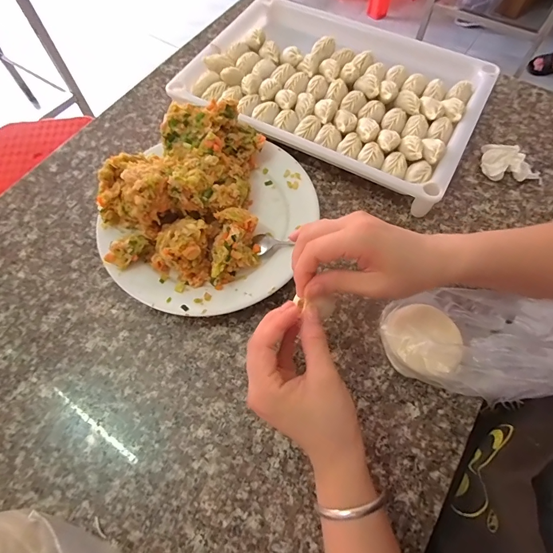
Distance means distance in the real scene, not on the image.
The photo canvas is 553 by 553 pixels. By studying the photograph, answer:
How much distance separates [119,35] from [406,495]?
110.03 inches

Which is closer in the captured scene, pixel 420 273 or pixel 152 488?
pixel 420 273

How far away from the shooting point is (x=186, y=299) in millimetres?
370

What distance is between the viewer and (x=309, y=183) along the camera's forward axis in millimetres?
429

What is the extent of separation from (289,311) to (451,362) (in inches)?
5.93

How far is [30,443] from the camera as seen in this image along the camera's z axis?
13.14 inches

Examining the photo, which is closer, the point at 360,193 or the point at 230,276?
the point at 230,276

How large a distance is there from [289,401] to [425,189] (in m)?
0.283

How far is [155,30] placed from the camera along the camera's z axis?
6.828 feet

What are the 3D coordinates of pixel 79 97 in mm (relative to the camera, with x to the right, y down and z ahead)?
(-714, -648, 1295)

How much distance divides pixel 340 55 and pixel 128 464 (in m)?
0.568

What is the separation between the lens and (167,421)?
341mm

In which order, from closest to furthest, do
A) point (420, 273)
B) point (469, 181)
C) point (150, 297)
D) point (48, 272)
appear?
point (420, 273) → point (150, 297) → point (48, 272) → point (469, 181)

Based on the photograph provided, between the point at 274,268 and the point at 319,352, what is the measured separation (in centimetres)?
13.9

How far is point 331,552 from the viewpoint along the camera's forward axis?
25.2 cm

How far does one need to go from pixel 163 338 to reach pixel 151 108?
13.78 inches

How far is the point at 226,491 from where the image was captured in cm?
31.5

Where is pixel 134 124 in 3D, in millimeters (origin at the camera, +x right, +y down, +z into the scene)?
(-202, -217, 510)

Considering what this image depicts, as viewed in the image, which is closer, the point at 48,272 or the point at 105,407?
the point at 105,407

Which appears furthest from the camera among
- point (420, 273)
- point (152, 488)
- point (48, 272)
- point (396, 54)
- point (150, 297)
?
point (396, 54)

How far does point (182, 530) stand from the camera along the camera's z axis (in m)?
0.303

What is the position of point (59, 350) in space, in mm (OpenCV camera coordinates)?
(-224, 76, 370)

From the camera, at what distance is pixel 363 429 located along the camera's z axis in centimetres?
33.7
